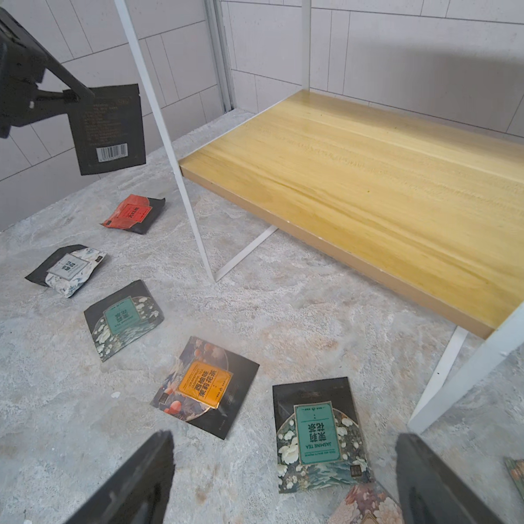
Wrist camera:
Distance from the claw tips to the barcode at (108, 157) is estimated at 39.7 centimetres.
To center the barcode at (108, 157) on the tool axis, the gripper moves 22.1 centimetres to the left and 5.0 centimetres up.
